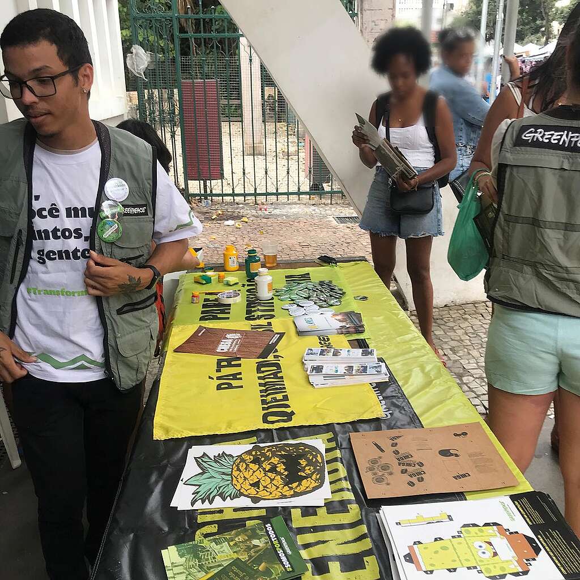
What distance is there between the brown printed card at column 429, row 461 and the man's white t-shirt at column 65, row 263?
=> 1173 mm
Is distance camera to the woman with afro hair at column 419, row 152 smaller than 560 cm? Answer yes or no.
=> yes
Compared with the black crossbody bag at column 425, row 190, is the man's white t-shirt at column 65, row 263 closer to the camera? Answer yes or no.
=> yes
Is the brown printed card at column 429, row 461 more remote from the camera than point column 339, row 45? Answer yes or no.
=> no
